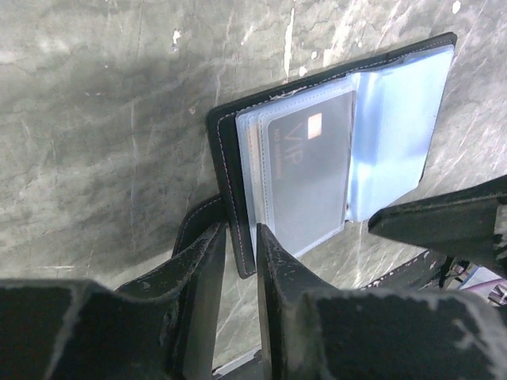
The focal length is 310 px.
How far are the pincers' tips from the card holder at column 230, row 122, in cm? -> About 5.4 centimetres
